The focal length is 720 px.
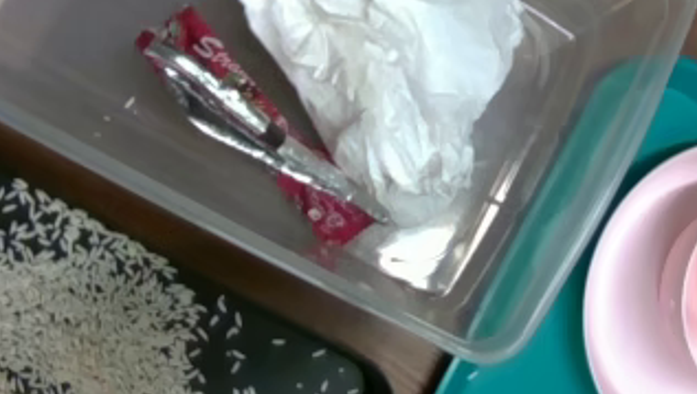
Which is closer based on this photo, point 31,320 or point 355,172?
point 355,172

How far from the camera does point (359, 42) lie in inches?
12.61

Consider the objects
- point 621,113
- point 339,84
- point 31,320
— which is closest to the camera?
point 621,113

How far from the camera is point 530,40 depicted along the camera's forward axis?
0.369 m

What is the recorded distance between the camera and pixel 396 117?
32.0cm

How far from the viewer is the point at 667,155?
14.72 inches

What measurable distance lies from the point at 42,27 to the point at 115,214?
0.092 meters

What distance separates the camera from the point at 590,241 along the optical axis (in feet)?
1.210

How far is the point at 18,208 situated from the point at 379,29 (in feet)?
0.612

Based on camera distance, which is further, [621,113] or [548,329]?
[548,329]

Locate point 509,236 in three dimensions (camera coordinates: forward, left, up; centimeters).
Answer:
(36.7, -8.5, -2.1)

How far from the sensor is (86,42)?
35.7 centimetres

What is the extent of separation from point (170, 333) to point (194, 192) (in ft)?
0.226

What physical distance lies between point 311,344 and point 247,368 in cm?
3.3

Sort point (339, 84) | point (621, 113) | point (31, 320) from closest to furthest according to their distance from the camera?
point (621, 113) < point (339, 84) < point (31, 320)

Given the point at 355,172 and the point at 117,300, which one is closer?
the point at 355,172

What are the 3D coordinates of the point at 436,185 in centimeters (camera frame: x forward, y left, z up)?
(33.1, -4.2, 0.5)

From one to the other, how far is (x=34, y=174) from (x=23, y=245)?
3.3 cm

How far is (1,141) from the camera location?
35.9 cm

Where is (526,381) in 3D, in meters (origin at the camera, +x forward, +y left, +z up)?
(0.368, -0.095, -0.098)

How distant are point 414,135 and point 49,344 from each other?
0.197 m

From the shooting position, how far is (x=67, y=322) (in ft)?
1.170

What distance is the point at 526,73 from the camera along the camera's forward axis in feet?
1.213
